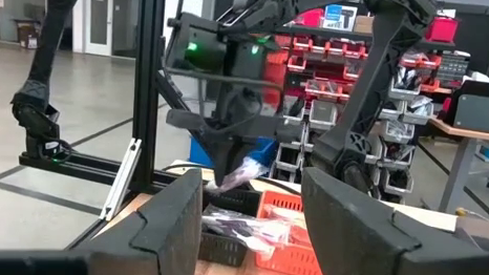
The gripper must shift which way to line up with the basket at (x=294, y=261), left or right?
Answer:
right
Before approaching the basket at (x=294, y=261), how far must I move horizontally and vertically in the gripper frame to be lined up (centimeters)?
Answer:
right: 9 centimeters / down: 28 centimeters
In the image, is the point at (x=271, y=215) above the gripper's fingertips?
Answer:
no
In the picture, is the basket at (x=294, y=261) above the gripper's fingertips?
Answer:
no
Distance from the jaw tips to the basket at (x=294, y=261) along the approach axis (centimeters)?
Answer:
about 27 centimeters
